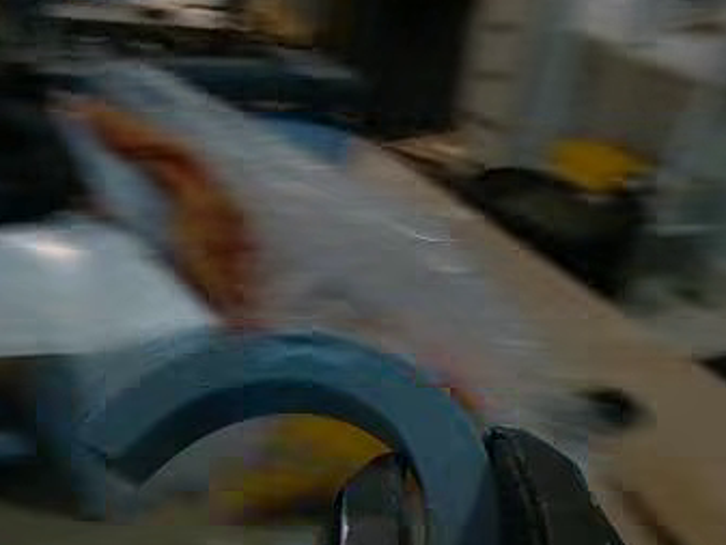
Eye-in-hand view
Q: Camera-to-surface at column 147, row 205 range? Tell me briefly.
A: Close to 35.9cm.
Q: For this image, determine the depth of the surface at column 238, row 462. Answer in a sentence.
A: Its depth is about 29.2cm.
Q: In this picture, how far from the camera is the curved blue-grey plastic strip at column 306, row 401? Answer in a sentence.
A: The depth is 10.2cm.
